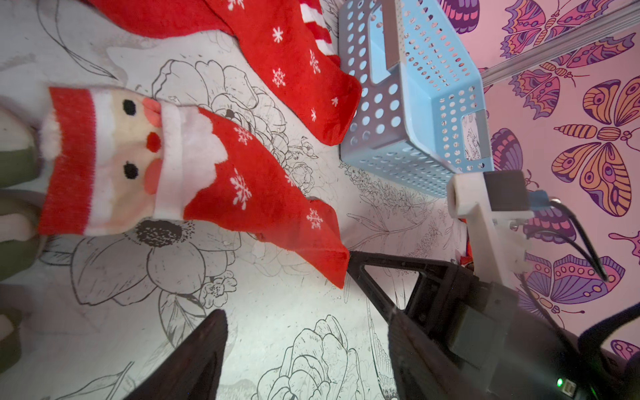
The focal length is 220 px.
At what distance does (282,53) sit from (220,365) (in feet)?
0.718

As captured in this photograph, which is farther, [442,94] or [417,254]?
[442,94]

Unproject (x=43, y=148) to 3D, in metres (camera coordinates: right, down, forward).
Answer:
(-0.125, -0.021, 0.105)

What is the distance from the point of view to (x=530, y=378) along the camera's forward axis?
0.130 metres

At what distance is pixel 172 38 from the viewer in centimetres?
15.5

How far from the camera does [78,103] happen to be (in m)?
0.111

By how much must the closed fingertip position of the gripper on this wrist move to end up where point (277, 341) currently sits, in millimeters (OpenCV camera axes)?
(-24, 54, 77)

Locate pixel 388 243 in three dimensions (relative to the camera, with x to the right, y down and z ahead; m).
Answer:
(0.102, 0.057, 0.287)

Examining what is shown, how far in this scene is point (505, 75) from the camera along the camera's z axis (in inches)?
26.95

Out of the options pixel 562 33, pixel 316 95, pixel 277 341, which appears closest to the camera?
pixel 277 341

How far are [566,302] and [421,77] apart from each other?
59.5 cm

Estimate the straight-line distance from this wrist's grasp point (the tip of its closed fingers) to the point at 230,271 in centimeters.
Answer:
8.4

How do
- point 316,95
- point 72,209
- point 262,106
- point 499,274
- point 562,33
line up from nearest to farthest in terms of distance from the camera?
point 72,209
point 499,274
point 262,106
point 316,95
point 562,33

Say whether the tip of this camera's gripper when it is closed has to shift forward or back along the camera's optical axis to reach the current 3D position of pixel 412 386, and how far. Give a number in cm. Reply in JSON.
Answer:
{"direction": "back", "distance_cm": 1.7}

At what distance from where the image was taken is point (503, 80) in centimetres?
70.1

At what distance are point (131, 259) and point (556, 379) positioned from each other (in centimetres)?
24.8

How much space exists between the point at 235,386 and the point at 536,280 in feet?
2.447

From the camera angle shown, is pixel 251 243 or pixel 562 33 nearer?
pixel 251 243

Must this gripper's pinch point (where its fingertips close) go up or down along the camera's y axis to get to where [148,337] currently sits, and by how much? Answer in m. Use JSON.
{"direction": "down", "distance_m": 0.023}

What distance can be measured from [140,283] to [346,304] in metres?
0.174

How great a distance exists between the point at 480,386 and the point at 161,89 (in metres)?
0.250

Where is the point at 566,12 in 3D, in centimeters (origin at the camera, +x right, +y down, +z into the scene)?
(62.5, -41.5, 54.3)

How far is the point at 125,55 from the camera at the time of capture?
0.136 meters

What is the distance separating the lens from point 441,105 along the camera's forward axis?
0.431 meters

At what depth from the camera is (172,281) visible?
0.443ft

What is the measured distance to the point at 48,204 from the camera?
98 mm

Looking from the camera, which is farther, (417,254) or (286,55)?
(417,254)
